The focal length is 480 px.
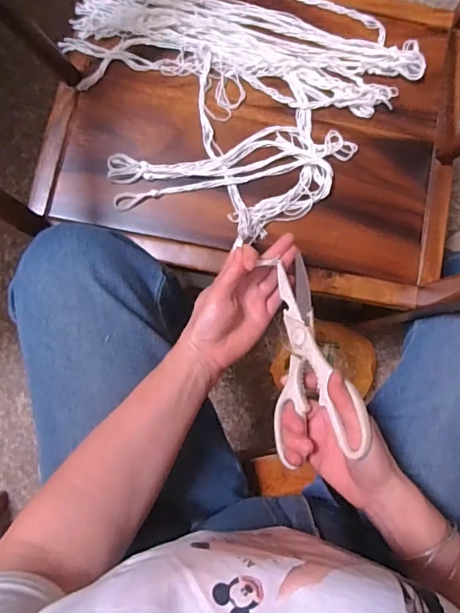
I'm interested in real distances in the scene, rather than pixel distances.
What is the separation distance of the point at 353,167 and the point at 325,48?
168 mm

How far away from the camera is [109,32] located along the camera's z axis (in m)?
0.620

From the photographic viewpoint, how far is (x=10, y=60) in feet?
3.639

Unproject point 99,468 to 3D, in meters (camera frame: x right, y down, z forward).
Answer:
(-0.099, 0.124, 0.392)

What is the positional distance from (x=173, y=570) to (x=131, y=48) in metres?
0.613

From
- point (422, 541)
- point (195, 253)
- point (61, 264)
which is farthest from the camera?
point (195, 253)

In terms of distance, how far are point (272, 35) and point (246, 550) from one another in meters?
0.601

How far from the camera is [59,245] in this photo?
44.7 centimetres

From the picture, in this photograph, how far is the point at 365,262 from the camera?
58.5cm

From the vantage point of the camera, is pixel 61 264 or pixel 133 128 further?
pixel 133 128

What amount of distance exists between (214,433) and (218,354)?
0.119 meters

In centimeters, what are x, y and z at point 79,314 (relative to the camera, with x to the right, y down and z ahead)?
(-13.1, 0.5, 43.9)

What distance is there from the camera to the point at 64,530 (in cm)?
36.2

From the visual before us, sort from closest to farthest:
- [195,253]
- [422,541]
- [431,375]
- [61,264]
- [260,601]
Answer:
[260,601], [422,541], [61,264], [431,375], [195,253]

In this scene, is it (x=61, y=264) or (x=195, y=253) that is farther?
(x=195, y=253)

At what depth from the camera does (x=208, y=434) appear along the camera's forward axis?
0.534m

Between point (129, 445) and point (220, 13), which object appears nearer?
point (129, 445)

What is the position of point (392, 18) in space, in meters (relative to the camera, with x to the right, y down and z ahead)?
(0.225, -0.401, 0.614)

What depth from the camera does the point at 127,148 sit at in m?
0.614

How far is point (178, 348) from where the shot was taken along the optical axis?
47.1 centimetres

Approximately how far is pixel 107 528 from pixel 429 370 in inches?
14.18

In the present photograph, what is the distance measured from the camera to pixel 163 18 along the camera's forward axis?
61.5 centimetres

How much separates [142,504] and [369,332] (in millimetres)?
722
